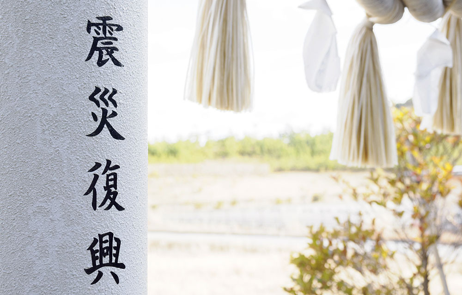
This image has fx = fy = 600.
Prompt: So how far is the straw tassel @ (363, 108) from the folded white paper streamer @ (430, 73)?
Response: It comes to 26.1 cm.

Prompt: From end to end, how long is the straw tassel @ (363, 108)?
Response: Best guess, 40.5 cm.

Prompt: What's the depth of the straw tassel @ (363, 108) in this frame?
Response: Maybe 168.5 cm.

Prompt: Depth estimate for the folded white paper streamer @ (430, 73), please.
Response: Roughly 177.4 cm from the viewpoint.

